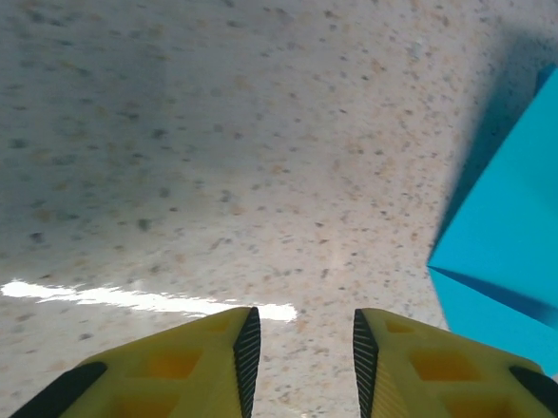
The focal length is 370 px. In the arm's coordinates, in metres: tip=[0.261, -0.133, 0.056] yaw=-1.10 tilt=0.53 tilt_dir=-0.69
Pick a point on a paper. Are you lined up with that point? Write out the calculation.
Paper: at (529, 237)
Going straight down, the gripper lands at: (244, 253)
Error right in the picture ≈ 0.132 m
Error up in the picture ≈ -0.011 m, after correcting for the viewing angle (in raw pixels, the point is above the landing spot)
Picture right, in the arm's axes = (cos(yaw), sin(yaw)) = (cos(-1.10), sin(-1.10)) = (0.454, -0.891)
Picture up, in the arm's axes = (-sin(yaw), cos(yaw)) = (0.891, 0.454)
Move = error right × picture right + error up × picture up = 0.132 × (0.454, -0.891) + (-0.011) × (0.891, 0.454) = (0.050, -0.123) m
New position = tip + move = (0.261, -0.133) + (0.050, -0.123) = (0.311, -0.256) m
Distance to move = √(0.050² + (-0.123)²) = 0.133 m
Lined up (within 0.02 m)? 0.133 ≥ 0.02, so no
